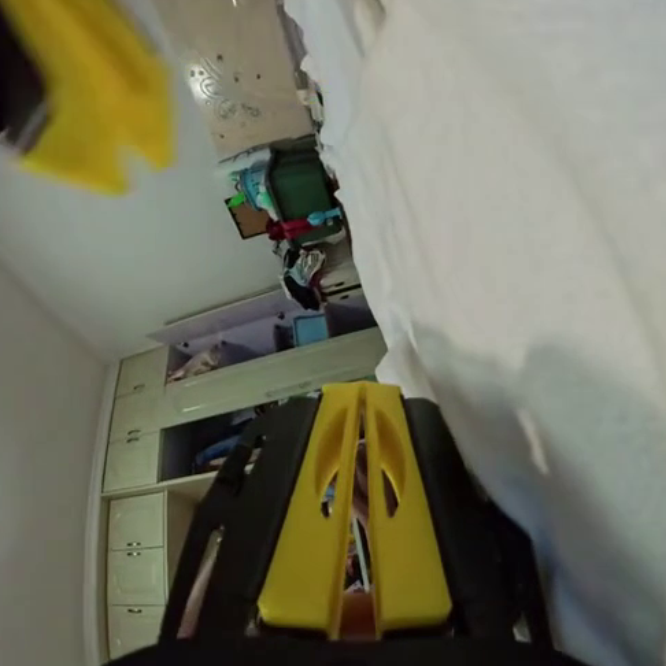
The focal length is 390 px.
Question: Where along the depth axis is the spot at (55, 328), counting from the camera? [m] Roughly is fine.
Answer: It's roughly 3.67 m from the lens.

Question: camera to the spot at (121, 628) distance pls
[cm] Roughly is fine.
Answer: It's 278 cm away.

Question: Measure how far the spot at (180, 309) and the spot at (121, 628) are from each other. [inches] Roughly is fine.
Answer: 136 in

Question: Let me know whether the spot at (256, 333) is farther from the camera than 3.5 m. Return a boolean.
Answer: true

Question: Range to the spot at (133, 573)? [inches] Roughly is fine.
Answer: 122 in.

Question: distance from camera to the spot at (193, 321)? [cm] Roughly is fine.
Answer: I'd say 437 cm.

